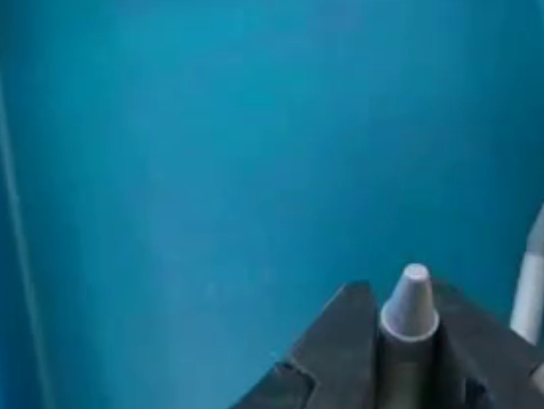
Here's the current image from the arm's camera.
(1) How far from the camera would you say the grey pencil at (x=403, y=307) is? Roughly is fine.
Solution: 88 millimetres
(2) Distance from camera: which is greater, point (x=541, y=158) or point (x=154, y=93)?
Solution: point (x=154, y=93)
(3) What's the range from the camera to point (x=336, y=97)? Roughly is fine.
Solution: 182 millimetres
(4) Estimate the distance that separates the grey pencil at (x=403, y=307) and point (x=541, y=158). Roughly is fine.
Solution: 103 millimetres
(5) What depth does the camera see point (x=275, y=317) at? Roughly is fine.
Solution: 187 millimetres
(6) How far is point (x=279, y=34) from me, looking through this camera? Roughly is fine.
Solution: 187 millimetres
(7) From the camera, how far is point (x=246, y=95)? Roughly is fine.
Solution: 189 millimetres
